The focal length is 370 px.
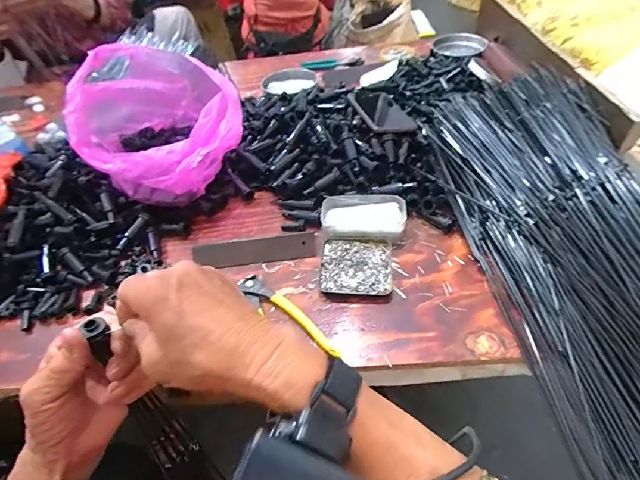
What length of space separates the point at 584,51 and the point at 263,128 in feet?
5.713

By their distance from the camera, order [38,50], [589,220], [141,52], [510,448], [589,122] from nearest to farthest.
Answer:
[589,220] < [589,122] < [141,52] < [510,448] < [38,50]

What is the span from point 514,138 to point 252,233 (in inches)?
15.62

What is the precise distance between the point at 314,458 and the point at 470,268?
1.196 feet

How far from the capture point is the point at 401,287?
1.581 ft

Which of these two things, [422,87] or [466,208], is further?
[422,87]

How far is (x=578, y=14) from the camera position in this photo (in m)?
1.900

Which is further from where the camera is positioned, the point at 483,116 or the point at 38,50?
the point at 38,50

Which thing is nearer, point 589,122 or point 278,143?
point 589,122

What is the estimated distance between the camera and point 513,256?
465 mm

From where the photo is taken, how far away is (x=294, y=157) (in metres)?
0.630

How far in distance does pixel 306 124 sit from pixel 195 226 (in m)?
0.258

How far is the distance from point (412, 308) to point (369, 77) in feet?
1.953

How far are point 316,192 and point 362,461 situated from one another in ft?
1.392

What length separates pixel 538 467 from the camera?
92.4 centimetres

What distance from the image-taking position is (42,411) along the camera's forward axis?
262mm

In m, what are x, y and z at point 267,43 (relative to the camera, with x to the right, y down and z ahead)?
(-0.216, -0.807, 1.528)

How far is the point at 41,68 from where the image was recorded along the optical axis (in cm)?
115.5

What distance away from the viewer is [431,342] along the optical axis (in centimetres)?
43.0

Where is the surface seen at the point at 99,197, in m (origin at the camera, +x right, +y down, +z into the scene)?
(-0.326, -0.063, 0.552)

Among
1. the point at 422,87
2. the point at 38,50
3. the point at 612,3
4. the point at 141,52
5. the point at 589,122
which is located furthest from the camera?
the point at 612,3

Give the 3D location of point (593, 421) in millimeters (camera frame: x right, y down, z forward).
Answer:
(261, 173, 355)

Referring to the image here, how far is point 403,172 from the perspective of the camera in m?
0.591
